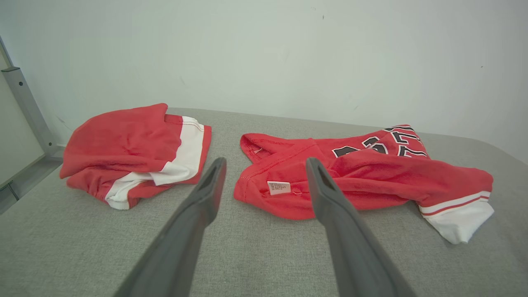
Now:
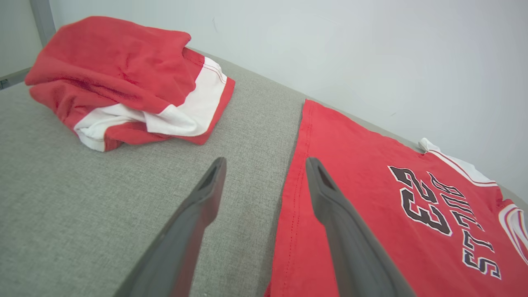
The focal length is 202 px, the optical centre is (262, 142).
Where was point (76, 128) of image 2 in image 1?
[106, 198]
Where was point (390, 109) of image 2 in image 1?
[350, 103]
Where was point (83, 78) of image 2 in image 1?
[102, 162]
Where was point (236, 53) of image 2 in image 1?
[208, 98]
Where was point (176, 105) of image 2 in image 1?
[171, 161]
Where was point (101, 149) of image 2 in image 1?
[127, 207]
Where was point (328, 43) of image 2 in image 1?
[279, 69]
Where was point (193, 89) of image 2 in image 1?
[180, 144]
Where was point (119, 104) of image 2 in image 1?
[132, 173]
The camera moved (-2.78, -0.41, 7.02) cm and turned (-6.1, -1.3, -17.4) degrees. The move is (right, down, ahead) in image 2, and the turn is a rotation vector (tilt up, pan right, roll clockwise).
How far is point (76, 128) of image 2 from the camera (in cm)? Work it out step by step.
Same point in image 1: (106, 198)
Lens distortion: too large to triangulate
Depth ≈ 15.0 cm
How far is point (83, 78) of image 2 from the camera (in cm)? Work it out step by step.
Same point in image 1: (102, 162)
Lens distortion: too large to triangulate
Depth ≈ 15.6 cm
